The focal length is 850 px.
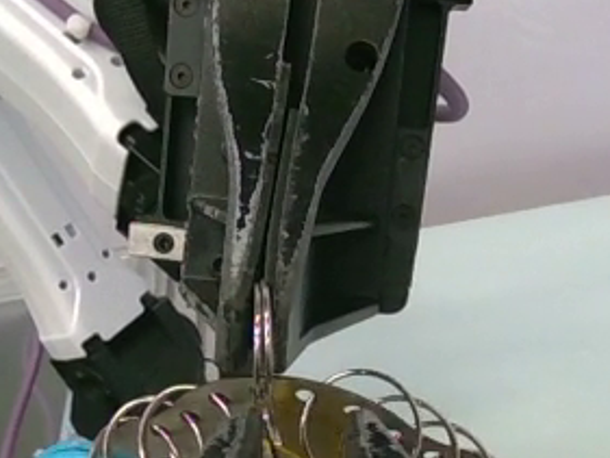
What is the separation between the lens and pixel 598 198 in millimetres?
821

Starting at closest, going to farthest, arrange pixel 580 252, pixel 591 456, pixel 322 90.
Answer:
pixel 322 90, pixel 591 456, pixel 580 252

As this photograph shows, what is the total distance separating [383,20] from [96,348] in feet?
1.167

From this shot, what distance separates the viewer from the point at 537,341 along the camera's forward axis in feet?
2.202

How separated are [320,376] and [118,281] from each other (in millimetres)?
213

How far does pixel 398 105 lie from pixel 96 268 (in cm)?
33.9

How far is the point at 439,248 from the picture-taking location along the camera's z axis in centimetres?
79.8

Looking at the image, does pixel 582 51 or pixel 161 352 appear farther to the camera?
pixel 582 51

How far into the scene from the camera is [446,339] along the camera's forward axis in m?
0.691

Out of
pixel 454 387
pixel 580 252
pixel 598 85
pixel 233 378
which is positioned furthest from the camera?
pixel 598 85

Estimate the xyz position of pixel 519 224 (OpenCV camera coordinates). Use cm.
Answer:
(20.3, -0.3, 80.8)

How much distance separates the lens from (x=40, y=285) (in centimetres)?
50.8

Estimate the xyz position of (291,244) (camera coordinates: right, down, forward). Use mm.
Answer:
(-3, 4, 179)

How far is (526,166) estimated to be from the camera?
86.5 cm

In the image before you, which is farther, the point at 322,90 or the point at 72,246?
the point at 72,246

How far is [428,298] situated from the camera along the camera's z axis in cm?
73.9

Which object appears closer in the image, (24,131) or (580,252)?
(24,131)

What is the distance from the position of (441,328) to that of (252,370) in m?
0.553

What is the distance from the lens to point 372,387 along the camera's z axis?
0.660 m

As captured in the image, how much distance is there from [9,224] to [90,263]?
52mm

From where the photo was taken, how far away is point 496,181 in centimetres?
87.1

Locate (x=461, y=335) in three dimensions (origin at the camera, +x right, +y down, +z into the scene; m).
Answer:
(0.129, 0.088, 0.693)

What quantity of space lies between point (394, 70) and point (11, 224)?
33.8 centimetres
